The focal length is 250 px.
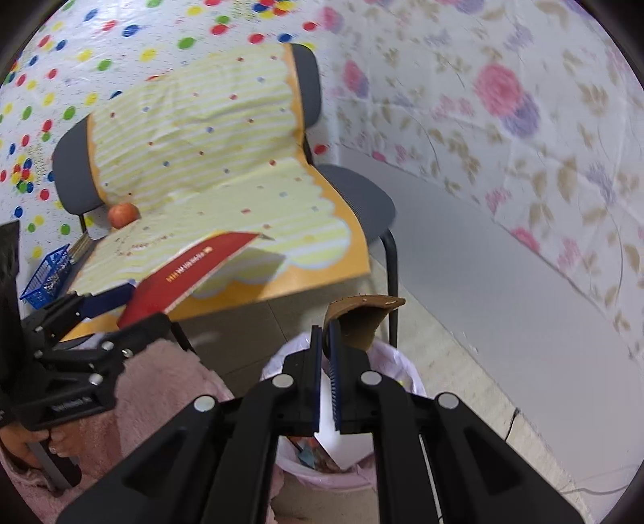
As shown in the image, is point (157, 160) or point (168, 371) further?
point (157, 160)

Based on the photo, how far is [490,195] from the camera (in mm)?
413

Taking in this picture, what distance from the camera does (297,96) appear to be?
0.486 m

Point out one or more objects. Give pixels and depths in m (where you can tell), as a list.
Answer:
- blue basket [44,274]
- grey chair [358,194]: 0.397 m
- pale pink bag [397,363]: 0.390 m
- brown cardboard scrap [360,323]

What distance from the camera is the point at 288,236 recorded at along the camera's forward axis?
33.4cm

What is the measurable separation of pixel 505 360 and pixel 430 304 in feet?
1.050

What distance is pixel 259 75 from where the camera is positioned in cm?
44.4

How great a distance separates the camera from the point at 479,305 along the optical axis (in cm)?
55.1

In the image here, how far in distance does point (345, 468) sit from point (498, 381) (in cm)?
52.7

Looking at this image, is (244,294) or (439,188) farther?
(439,188)

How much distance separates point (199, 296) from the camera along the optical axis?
295mm

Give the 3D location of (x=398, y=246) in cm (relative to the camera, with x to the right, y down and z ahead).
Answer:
(26.2, -8.8, 80.9)

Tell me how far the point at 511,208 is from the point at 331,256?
1.264 feet

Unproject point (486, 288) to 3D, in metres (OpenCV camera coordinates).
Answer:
(0.406, 0.040, 0.511)

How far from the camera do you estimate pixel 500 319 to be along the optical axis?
491 millimetres

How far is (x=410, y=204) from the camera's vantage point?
2.188 ft

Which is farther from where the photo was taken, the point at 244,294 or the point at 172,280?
the point at 244,294

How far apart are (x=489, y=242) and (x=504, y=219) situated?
7.4cm
